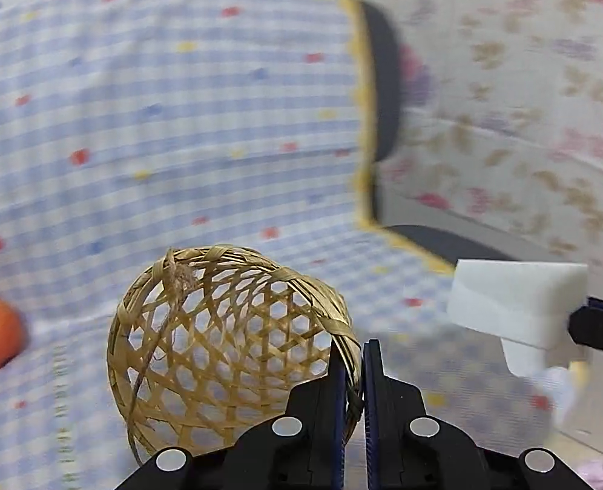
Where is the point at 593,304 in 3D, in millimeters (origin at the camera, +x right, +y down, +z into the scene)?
(133, 27, 132)

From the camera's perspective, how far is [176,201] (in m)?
0.398

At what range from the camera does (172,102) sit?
359 mm

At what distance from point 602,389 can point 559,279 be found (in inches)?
24.36

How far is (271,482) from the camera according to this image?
60mm

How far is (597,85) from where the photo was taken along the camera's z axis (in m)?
0.417

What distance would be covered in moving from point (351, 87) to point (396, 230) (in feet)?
0.697

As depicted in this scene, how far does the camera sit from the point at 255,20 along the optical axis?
394 mm

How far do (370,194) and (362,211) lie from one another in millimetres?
28

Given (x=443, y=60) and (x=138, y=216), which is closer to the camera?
(x=138, y=216)

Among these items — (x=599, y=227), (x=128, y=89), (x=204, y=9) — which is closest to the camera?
(x=128, y=89)

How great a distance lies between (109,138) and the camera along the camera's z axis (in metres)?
0.329

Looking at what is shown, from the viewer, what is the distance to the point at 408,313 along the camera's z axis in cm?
35.6

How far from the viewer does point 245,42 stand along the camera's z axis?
39.1cm

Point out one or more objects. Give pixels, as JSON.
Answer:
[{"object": "woven basket", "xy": [223, 345]}]

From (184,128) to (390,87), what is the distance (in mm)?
301

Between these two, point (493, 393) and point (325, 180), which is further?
point (325, 180)

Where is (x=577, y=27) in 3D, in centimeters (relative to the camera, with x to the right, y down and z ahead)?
(42.8, -36.6, 40.4)
